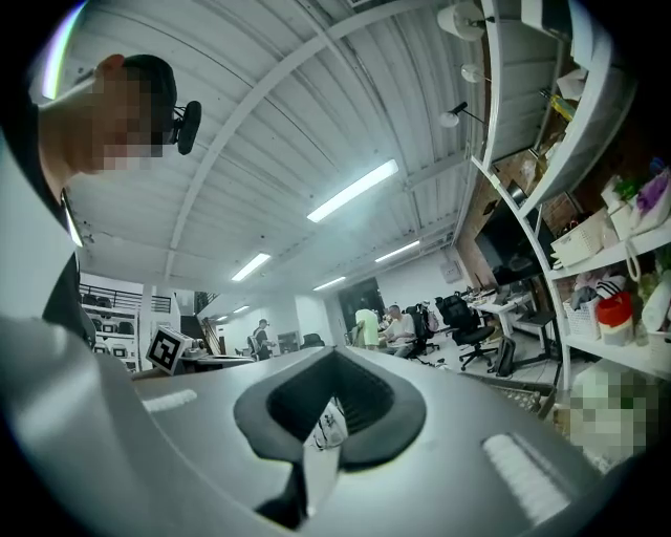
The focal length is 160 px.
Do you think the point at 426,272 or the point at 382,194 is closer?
the point at 382,194

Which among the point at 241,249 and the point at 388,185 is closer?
the point at 388,185

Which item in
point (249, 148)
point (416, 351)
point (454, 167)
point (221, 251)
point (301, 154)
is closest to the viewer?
point (249, 148)

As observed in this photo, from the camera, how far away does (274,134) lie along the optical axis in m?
1.190

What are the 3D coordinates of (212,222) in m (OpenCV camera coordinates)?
(-1.819, -0.680, 1.938)

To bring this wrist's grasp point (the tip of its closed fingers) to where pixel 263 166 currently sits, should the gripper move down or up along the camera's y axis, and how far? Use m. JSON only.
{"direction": "up", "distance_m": 1.183}

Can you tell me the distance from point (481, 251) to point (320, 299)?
4.527 metres

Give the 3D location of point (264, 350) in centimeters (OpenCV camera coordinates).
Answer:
(-145.5, 167.7, 287.3)

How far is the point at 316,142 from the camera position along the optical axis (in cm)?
138.3

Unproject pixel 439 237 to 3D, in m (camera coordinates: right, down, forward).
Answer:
(3.038, -0.920, 4.100)

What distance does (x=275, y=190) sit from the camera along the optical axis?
5.987 feet

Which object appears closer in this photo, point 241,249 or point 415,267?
point 241,249

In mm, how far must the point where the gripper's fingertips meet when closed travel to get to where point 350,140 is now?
1973

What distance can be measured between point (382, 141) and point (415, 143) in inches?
19.33

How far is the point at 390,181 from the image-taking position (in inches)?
83.92

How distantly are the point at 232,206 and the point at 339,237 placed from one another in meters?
2.101

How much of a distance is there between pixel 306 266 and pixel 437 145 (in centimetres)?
381.8

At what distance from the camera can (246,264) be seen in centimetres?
250.2

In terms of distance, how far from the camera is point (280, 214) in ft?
7.386

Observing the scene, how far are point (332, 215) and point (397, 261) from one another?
3.087 m

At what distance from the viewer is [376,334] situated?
7.147ft

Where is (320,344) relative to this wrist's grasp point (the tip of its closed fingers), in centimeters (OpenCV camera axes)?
(-27.2, 130.3, 256.8)

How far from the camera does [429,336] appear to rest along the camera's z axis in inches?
122.91

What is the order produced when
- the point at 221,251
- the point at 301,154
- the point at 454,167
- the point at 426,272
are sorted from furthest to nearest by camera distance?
the point at 426,272, the point at 221,251, the point at 454,167, the point at 301,154

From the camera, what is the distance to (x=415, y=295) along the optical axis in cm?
453.7

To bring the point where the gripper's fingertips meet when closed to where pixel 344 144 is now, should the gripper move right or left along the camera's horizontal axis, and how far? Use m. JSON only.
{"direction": "right", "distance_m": 0.101}

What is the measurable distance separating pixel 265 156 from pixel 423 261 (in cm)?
490.6
